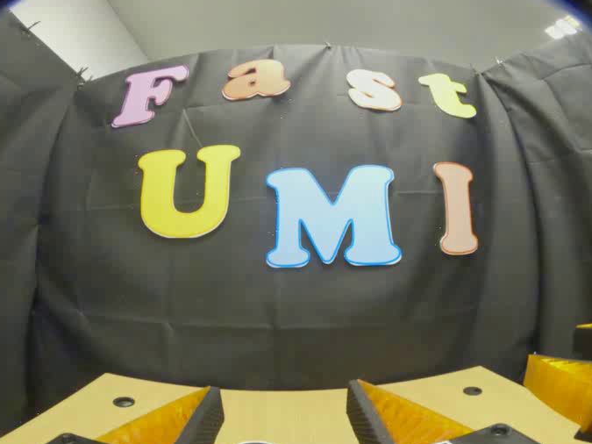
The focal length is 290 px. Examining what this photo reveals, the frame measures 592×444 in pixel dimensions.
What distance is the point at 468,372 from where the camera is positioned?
2.008 ft

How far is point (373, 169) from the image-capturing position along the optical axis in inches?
33.88

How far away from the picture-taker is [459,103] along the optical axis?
83.7cm

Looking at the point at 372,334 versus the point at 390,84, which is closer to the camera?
the point at 372,334

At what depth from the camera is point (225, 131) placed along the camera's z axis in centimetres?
86.0

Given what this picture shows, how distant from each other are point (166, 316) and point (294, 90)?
37.50 inches

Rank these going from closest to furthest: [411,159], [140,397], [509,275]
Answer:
[140,397] < [509,275] < [411,159]

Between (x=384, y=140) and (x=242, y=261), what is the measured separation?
0.643 metres

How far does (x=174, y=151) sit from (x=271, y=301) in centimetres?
62.0

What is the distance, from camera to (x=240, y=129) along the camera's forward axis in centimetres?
86.5

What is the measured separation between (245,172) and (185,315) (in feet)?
1.689

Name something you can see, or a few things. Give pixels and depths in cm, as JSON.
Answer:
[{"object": "wooden desktop", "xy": [309, 428], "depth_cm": 41.9}]

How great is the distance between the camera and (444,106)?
2.796ft

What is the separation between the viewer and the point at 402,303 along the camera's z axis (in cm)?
78.4

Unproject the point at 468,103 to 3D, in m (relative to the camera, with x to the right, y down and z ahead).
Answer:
(0.658, -0.536, 0.831)

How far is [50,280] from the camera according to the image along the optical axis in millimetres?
697

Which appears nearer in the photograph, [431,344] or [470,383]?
[470,383]

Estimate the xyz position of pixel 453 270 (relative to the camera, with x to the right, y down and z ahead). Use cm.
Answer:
(50.1, 15.5, 77.3)
